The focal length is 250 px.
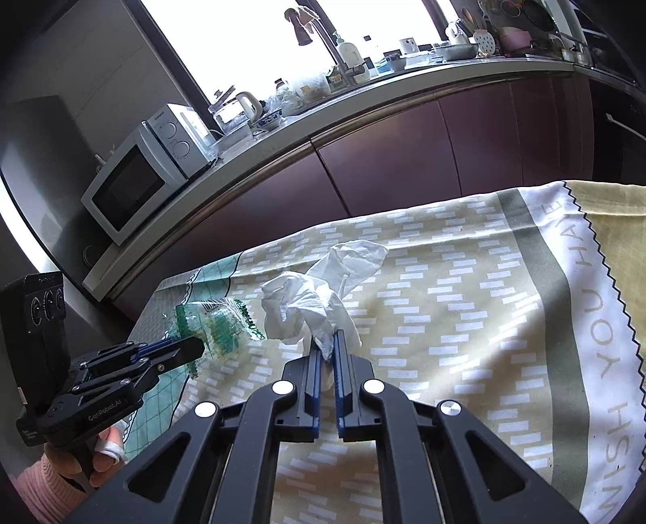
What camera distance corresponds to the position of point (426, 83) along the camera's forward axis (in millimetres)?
412

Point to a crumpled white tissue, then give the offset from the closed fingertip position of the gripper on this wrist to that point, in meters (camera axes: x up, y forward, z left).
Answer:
(315, 302), offset (0.025, -0.008, 0.006)

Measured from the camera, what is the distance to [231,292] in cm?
25.2

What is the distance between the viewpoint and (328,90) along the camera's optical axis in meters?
0.756

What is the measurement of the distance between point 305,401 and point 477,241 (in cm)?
15.1

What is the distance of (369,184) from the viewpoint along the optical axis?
546mm

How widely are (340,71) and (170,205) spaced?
810 mm

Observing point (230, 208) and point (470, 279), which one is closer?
point (470, 279)

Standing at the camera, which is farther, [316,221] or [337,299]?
[316,221]

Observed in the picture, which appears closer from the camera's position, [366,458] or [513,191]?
[366,458]

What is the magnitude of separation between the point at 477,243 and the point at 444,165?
20.93 inches

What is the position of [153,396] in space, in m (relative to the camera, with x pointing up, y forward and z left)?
(-0.126, 0.196, 0.183)

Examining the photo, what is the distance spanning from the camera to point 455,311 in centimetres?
12.9

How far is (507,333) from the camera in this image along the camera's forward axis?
0.324 feet

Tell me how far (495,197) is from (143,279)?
2.416 feet

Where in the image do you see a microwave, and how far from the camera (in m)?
(133, 186), 0.550 m

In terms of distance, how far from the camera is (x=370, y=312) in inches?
6.18

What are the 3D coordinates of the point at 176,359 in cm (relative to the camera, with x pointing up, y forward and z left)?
(-5.5, 14.0, 10.1)

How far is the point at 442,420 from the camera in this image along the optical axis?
0.059 m
